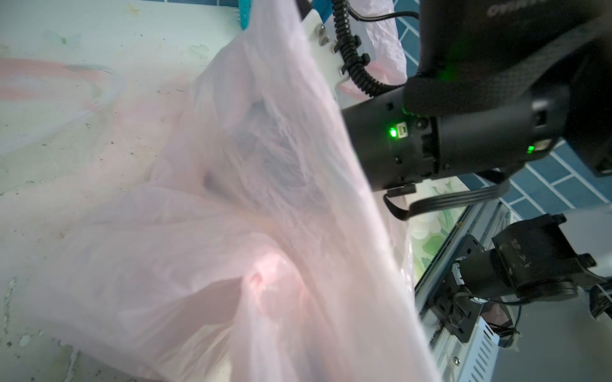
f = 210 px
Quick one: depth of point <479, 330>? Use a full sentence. In camera coordinates, point <479, 330> has a depth of 33.7 cm.
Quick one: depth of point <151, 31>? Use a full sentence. In camera coordinates, point <151, 31> has a depth of 38.6 cm.
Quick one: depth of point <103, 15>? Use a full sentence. In camera coordinates, point <103, 15> has a depth of 36.2 cm.
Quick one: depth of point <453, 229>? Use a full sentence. In camera coordinates, point <453, 229> has a depth of 42.2 cm.
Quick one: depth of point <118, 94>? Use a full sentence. In camera coordinates, point <118, 94> has a depth of 30.3 cm.
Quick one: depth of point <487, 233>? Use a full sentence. In camera coordinates, point <487, 233> has a depth of 44.7 cm.
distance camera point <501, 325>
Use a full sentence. The distance from the camera to point <501, 325> is 35.6 cm.
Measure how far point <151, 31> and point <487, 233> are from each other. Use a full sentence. The direct distance between point <151, 31> and point <487, 233> works out to 74.7 cm.
